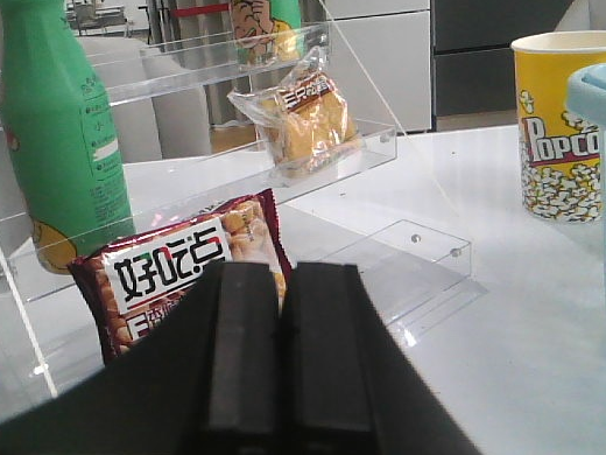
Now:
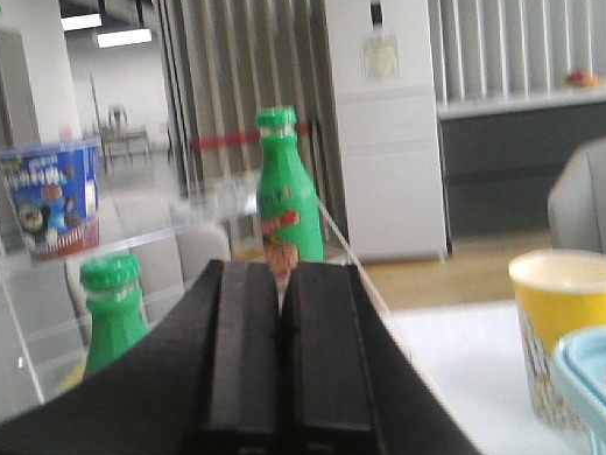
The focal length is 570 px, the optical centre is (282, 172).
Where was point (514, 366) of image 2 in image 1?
[506, 173]
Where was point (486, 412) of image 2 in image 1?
[475, 209]
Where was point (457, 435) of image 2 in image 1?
on the gripper
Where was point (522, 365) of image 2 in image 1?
[515, 171]
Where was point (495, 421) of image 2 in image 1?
[485, 216]
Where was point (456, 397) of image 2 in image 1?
[443, 198]
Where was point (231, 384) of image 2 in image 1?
on the gripper
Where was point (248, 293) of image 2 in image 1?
on the gripper
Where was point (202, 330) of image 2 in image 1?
on the gripper
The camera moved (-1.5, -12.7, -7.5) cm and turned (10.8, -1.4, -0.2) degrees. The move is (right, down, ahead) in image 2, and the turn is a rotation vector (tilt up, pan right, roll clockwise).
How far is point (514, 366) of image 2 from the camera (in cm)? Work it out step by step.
In image 1: (506, 173)
Lens distortion: small
Without the rotation = (506, 173) rotated by (-10.8, 1.4, 0.2) degrees = (526, 283)
Shift in y = 283 - 366 = -83 px
Pixels from centre = 283 - 172 = 111 px
Depth = (focal length · move down - pixels from centre · move ahead) / shift = (570 · (-12.7) - 111 · (-7.5)) / (-83) = (-7239 - (-832.5)) / (-83) = -6406.5 / (-83) = 77.2 cm
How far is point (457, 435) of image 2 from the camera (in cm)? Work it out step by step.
In image 1: it moves with the camera, so can't triangulate
Depth by eye ≈ 7.0 cm
